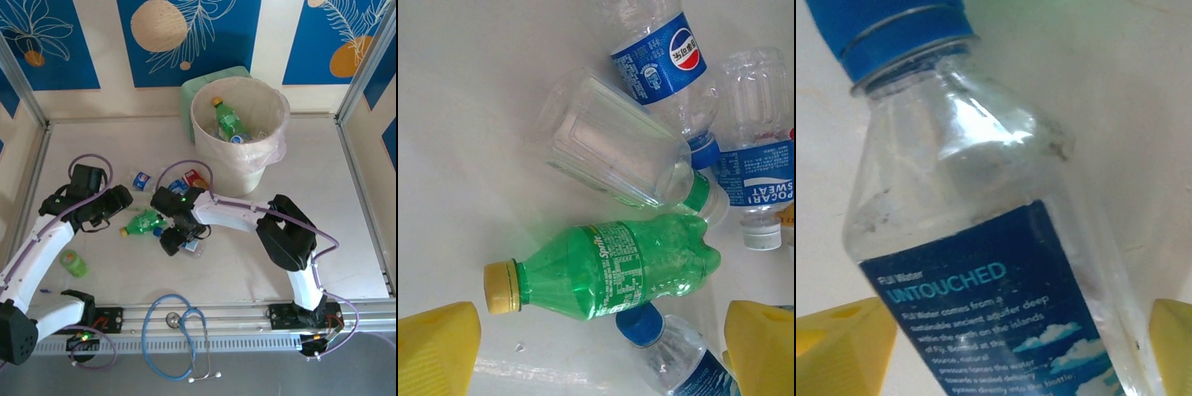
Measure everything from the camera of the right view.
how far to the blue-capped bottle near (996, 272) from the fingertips 1.4 in
